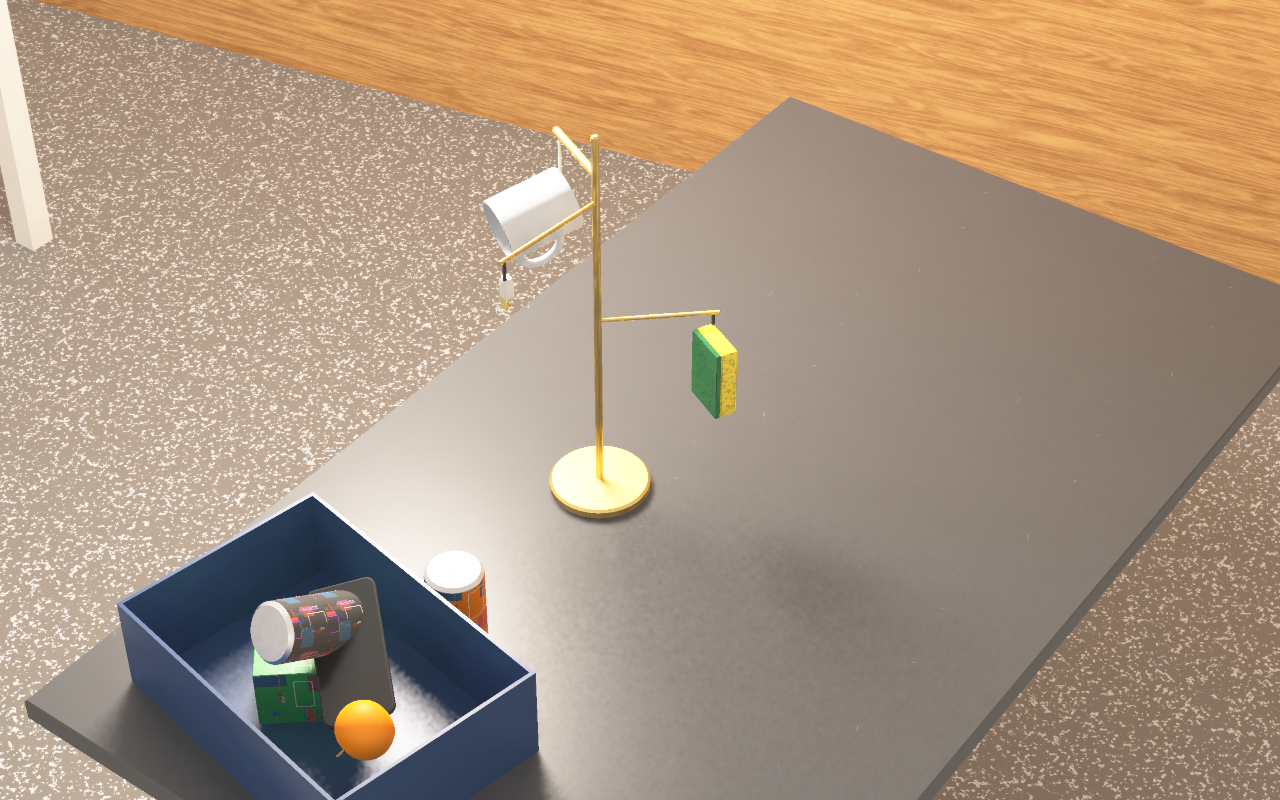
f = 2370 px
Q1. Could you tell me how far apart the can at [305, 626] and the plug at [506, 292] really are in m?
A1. approx. 0.40 meters

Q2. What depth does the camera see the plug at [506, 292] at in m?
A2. approx. 2.47 meters

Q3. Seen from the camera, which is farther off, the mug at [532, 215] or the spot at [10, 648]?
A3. the spot at [10, 648]

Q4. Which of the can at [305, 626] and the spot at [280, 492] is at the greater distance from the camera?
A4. the spot at [280, 492]

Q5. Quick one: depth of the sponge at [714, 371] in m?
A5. approx. 2.65 meters

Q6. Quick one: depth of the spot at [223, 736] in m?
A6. approx. 2.46 meters

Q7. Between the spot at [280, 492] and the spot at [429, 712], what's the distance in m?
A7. approx. 1.61 meters

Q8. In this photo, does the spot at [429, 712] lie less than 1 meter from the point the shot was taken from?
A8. no

